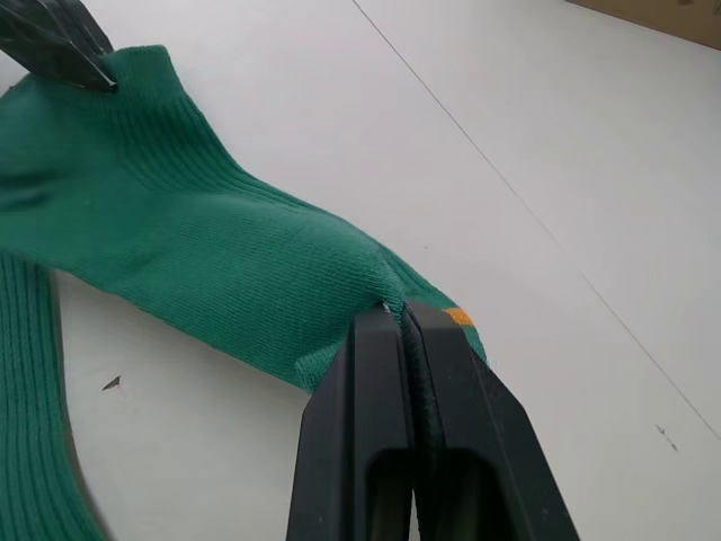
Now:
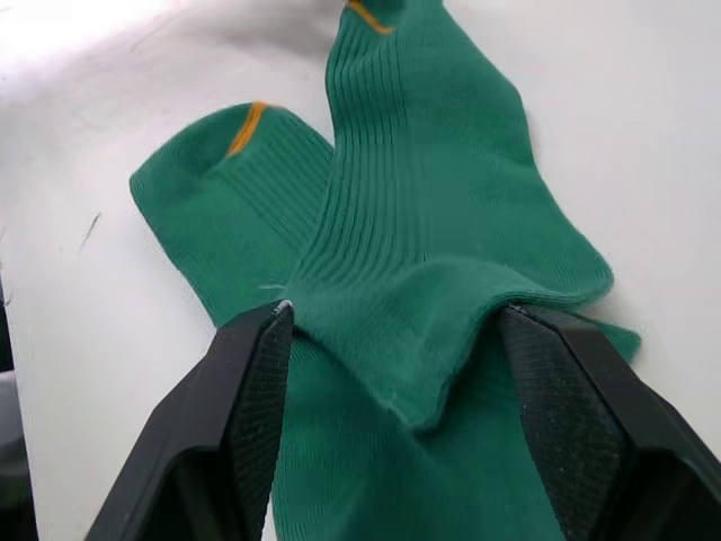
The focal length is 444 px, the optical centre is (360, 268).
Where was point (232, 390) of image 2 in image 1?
on the gripper
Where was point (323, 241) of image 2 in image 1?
out of view
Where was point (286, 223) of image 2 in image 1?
out of view
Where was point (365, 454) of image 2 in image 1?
out of view
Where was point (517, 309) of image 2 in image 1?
on the gripper
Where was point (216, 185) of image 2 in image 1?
out of view
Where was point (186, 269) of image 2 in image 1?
out of view
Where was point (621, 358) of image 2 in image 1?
on the gripper
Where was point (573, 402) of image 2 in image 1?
on the gripper
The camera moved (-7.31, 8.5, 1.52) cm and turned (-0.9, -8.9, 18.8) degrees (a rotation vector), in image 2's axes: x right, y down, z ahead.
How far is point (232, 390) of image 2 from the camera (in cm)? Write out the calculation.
In image 1: it moves with the camera, so can't triangulate
Depth by eye: about 6.5 cm
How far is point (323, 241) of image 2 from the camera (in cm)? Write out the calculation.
In image 1: out of view, so can't triangulate
Depth by eye: about 13.8 cm
